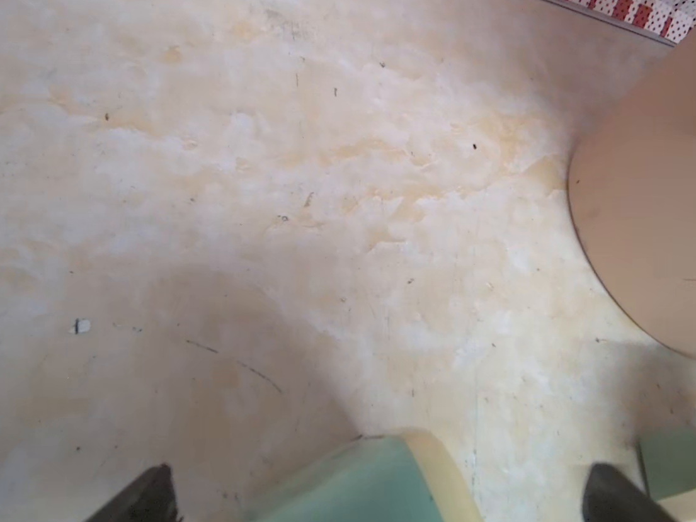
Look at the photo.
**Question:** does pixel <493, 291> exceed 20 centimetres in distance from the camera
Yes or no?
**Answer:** Yes.

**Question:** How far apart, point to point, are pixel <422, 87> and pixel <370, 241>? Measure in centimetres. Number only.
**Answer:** 12.8

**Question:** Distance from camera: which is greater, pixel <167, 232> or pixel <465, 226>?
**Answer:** pixel <465, 226>

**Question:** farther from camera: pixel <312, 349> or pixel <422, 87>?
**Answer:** pixel <422, 87>

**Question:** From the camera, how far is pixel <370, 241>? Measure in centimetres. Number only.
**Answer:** 24.1

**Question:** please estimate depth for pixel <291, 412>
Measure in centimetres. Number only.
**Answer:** 19.7

